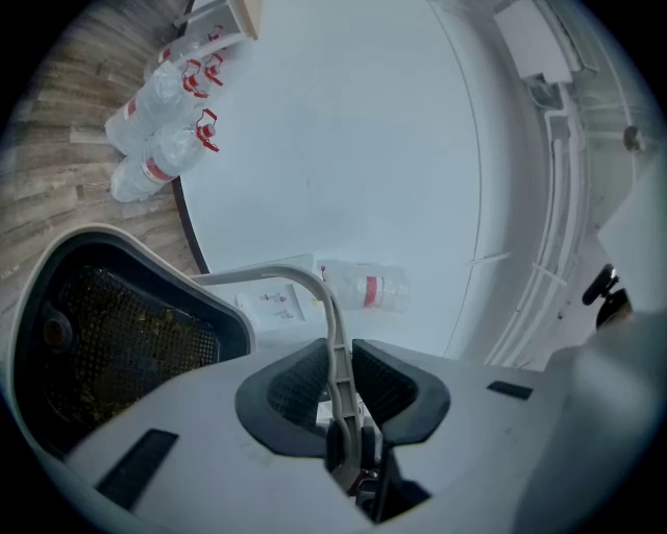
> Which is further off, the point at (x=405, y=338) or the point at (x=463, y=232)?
The point at (x=405, y=338)
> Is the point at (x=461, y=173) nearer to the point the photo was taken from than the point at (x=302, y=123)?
No
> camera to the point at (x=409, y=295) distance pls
About 35.0 inches
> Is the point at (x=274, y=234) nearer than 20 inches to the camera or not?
No
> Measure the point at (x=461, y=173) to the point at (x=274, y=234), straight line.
About 52.6 inches
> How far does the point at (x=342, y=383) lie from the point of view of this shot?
About 4.0 inches
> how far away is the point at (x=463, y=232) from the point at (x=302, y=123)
About 52.3 inches
